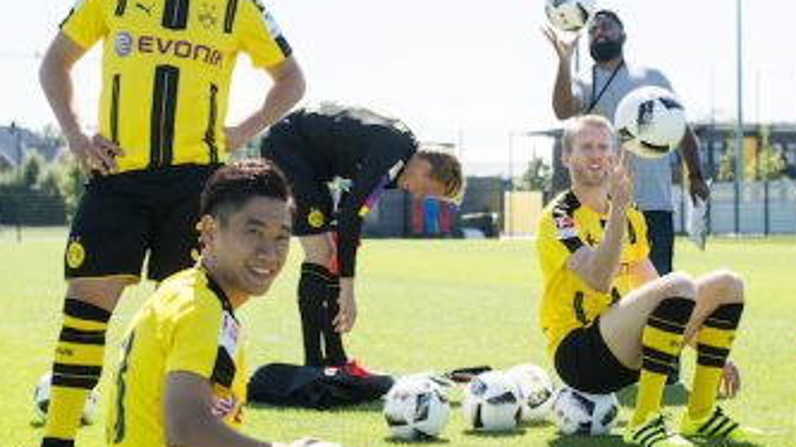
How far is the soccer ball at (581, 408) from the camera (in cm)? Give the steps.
Opposite edges: (552, 410), (619, 410)
Actual size ≈ 36.1 cm
Size in pixels = 619 - 552 = 67 px
Focal length ≈ 1290 px
Distance = focal length × actual size / size in pixels = 1290 × 36.1 / 67 = 695.1 cm
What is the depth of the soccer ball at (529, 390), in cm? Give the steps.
Opposite edges: (525, 363), (543, 423)
Actual size ≈ 36.2 cm
Size in pixels = √((543 - 525)² + (423 - 363)²) = 63 px
Distance = focal length × actual size / size in pixels = 1290 × 36.2 / 63 = 741.2 cm
